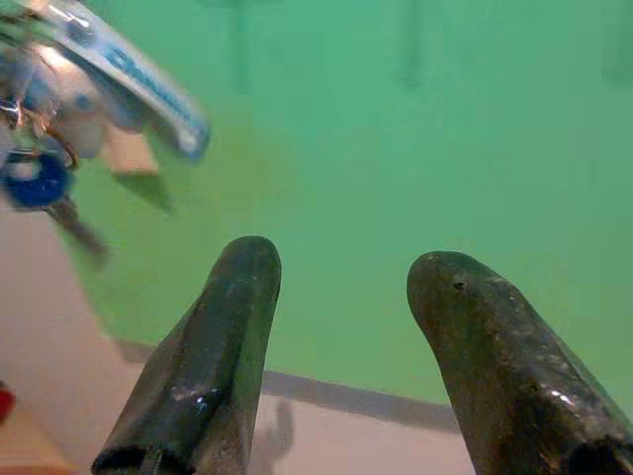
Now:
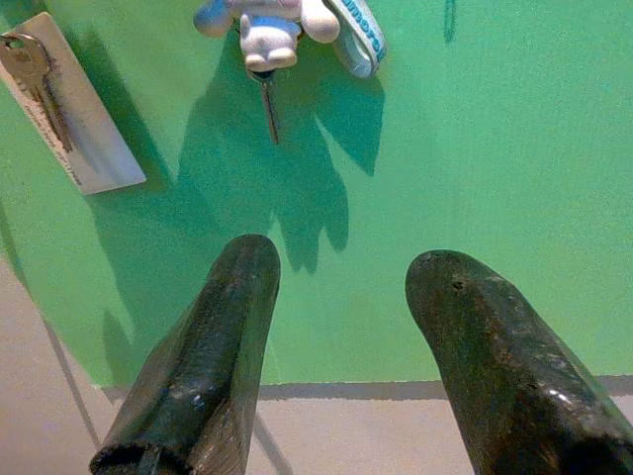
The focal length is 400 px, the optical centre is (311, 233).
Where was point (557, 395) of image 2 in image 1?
on the gripper
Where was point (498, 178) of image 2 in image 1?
[418, 216]
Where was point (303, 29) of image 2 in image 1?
moved
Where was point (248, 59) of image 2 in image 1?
moved
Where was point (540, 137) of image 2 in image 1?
[454, 188]
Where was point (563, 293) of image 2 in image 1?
hidden
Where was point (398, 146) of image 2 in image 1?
[336, 173]
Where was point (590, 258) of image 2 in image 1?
hidden
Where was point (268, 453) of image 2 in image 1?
hidden
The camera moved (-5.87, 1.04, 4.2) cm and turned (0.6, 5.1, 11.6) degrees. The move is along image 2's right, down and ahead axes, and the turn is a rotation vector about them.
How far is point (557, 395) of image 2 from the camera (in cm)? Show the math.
Match in image 1: it moves with the camera, so can't triangulate
Depth by eye ~ 5.6 cm
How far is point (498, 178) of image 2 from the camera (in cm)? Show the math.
Match in image 1: (418, 216)
Lens distortion: small
Without the rotation = (418, 216) rotated by (-0.6, -5.1, -11.6) degrees = (376, 203)
Parallax in x = 376 - 498 = -122 px
Pixels from centre = 376 - 311 = 65 px
Depth = (focal length * move right - pixels from centre * move ahead) / parallax = (400 * (-5.87) - 65 * 4.2) / (-122) = (-2348 - 273) / (-122) = -2621 / (-122) = 21.5 cm
